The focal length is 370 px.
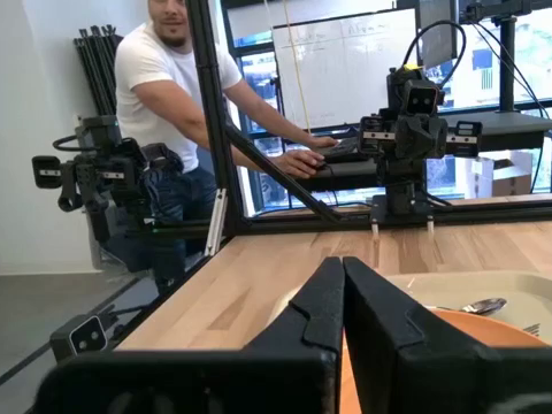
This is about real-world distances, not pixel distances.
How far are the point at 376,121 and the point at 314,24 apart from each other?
9.706 ft

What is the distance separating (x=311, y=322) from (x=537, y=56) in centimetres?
409.7

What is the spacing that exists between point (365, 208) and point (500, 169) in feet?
8.287

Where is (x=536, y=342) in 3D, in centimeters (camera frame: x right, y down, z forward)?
(23.0, 12.0, 30.8)

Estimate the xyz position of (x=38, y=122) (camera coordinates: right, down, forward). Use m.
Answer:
(-1.662, -0.594, 2.761)

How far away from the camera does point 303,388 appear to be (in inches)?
1.37

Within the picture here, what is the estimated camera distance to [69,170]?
23.33 inches

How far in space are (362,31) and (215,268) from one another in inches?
117.79

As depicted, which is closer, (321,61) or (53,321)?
(53,321)

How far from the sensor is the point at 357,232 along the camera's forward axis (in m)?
0.750

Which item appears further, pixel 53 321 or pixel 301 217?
pixel 53 321

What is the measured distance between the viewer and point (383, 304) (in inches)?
2.85

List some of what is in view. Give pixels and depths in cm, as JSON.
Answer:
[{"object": "table", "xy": [182, 309], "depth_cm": 54.6}]

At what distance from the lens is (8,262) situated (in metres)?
3.265

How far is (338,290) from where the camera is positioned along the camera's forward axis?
0.263ft

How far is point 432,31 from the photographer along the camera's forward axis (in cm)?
105.0

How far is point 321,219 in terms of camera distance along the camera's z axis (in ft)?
2.665
